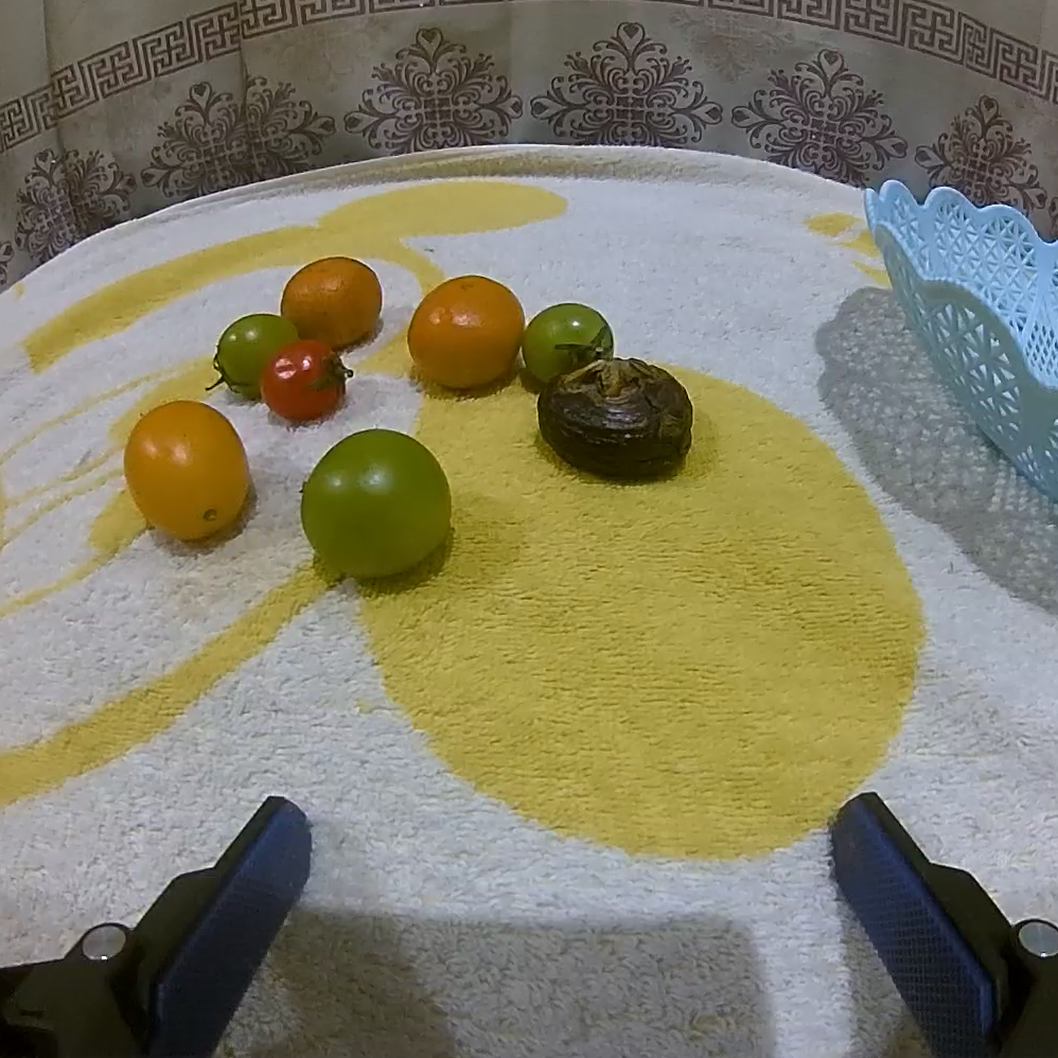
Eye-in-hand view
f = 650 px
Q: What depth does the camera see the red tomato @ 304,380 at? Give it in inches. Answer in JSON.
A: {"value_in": 7.0}
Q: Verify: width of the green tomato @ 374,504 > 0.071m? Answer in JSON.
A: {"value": false}
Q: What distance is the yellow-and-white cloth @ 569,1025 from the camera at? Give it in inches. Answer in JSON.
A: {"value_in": 3.6}
